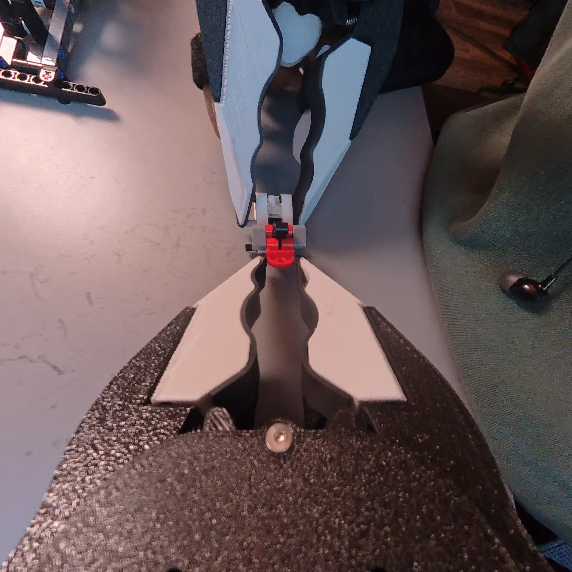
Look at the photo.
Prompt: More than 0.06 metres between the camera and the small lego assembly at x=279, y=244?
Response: yes

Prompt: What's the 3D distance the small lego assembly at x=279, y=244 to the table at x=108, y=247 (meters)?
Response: about 0.104 metres

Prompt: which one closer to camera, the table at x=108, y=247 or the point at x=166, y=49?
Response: the table at x=108, y=247

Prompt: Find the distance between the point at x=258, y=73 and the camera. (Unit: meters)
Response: about 0.115 metres

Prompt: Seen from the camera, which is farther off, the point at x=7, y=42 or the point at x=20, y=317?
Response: the point at x=7, y=42

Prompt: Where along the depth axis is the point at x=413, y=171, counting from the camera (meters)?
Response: about 0.215 metres

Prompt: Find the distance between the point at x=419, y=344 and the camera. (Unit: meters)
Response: about 0.168 metres

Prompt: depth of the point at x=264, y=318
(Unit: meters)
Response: about 0.152 metres

